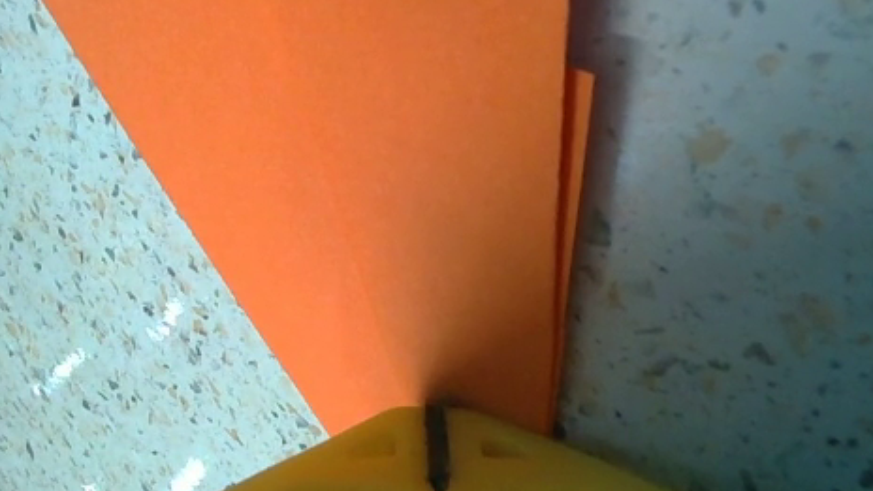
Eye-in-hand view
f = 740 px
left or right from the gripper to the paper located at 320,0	left
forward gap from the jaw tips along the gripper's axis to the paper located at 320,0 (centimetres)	1.1
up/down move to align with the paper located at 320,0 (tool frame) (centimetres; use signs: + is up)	5.4
